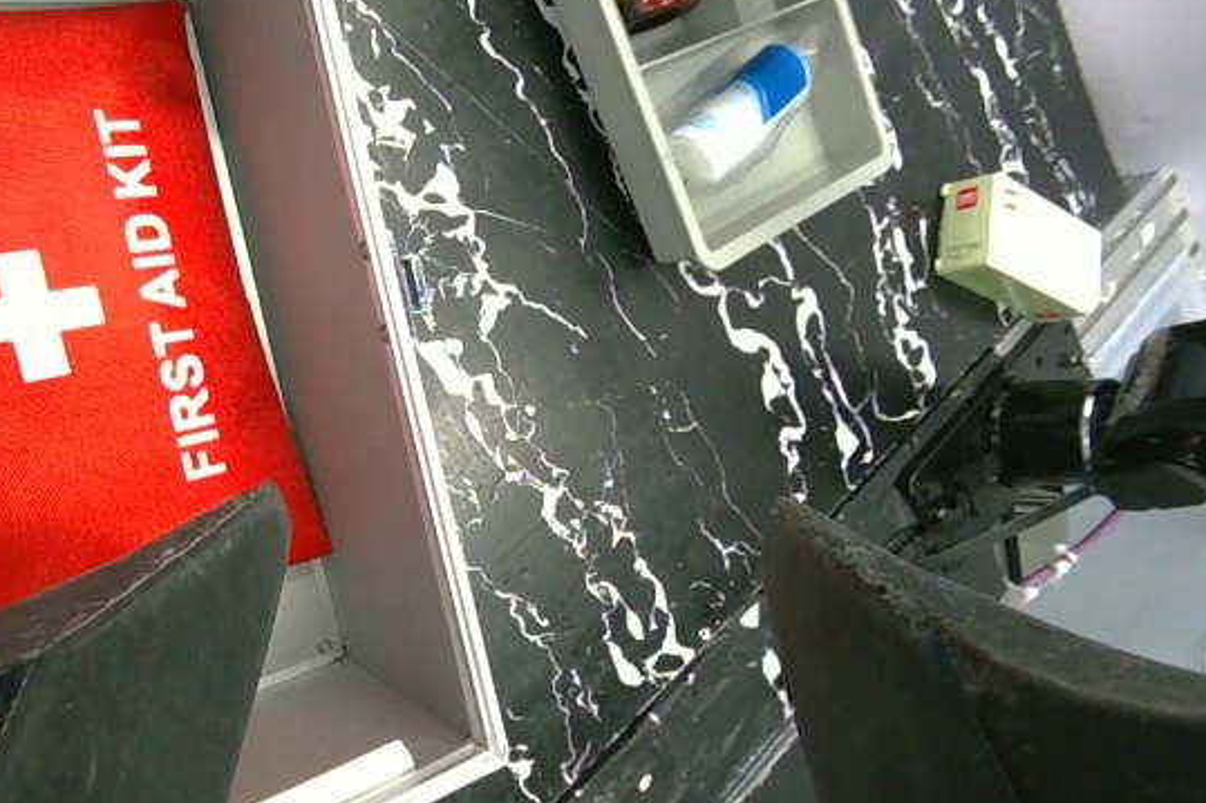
Do you know how wide the small white box at (1016, 249) is?
(A) 0.344 meters
(B) 0.109 meters
(C) 0.062 meters
(D) 0.194 meters
Answer: C
depth of the shallow grey divided tray at (663, 70)
(A) 1.475 meters
(B) 0.395 meters
(C) 0.951 meters
(D) 0.613 meters
Answer: B
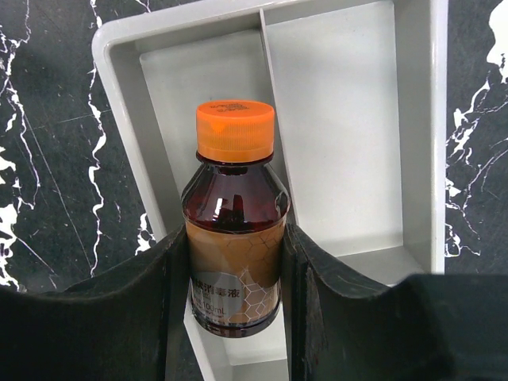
Do you know how wide the brown bottle at (235, 198) is?
(A) 0.038 meters
(B) 0.019 meters
(C) 0.055 meters
(D) 0.027 meters
Answer: A
depth of the shallow grey divided tray at (350, 71)
(A) 0.160 meters
(B) 0.339 meters
Answer: A
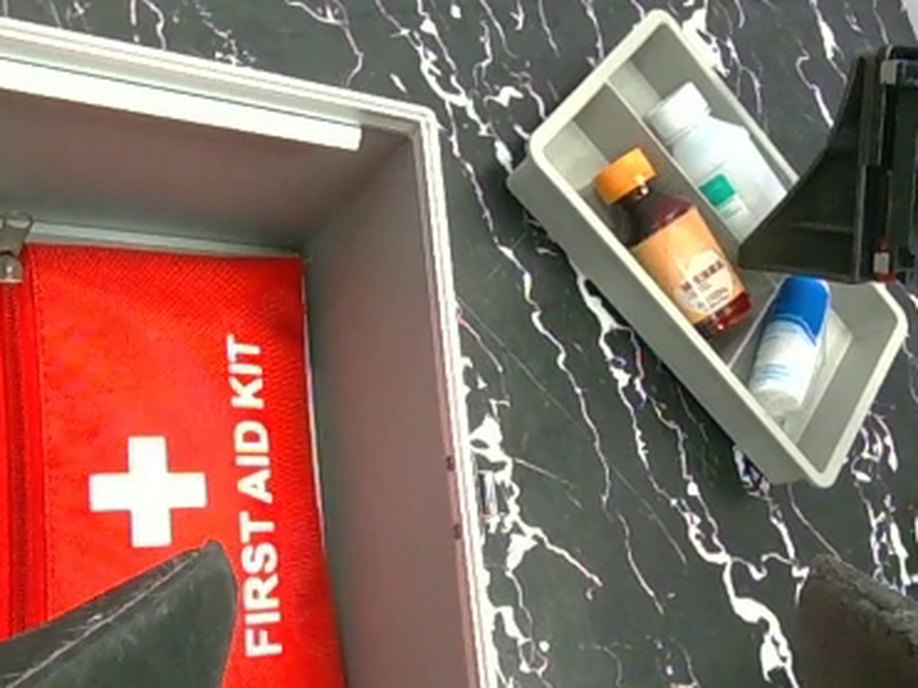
depth of the brown bottle at (674, 246)
(A) 0.274 meters
(B) 0.475 meters
Answer: B
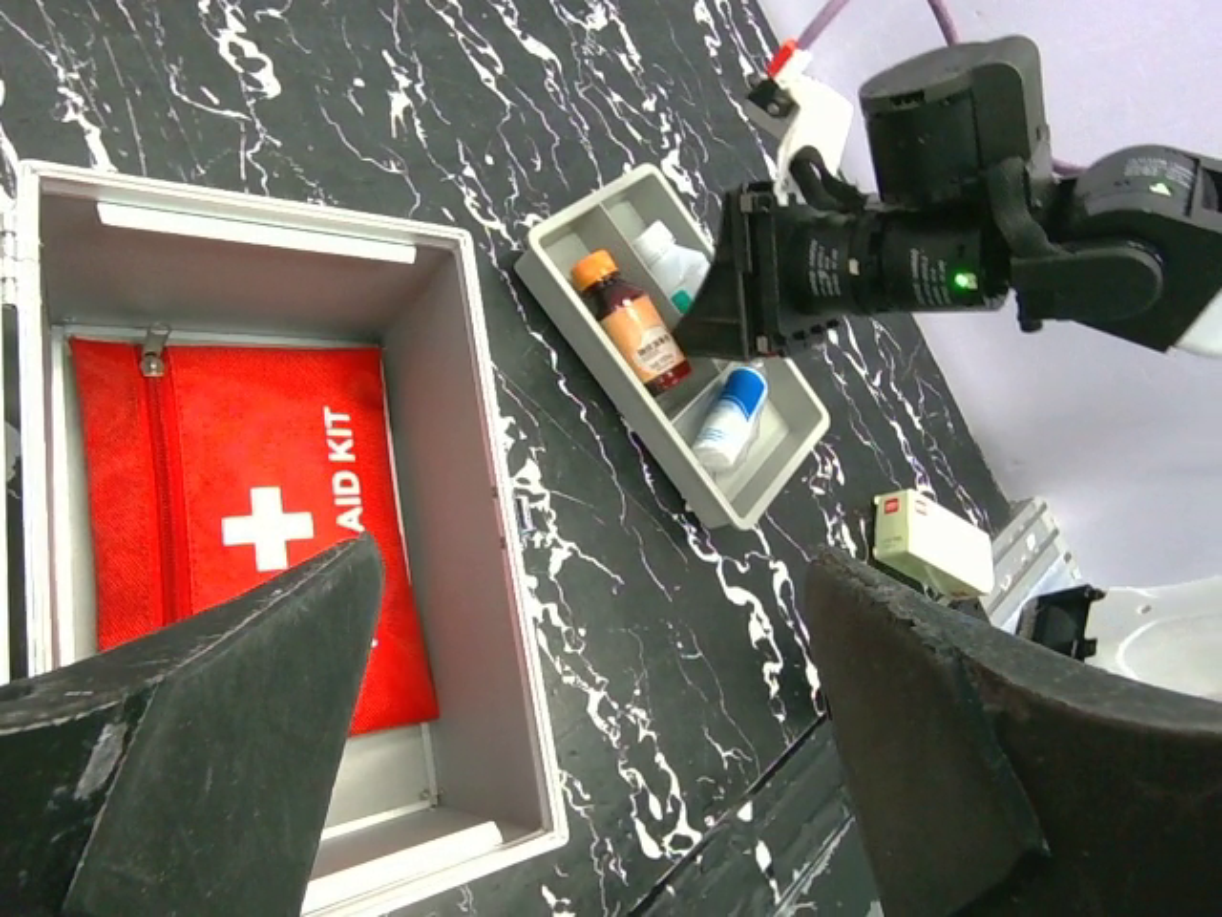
depth of the shallow grey divided tray at (608, 218)
(A) 2.050 meters
(B) 0.253 meters
(C) 0.508 meters
(D) 1.020 meters
Answer: C
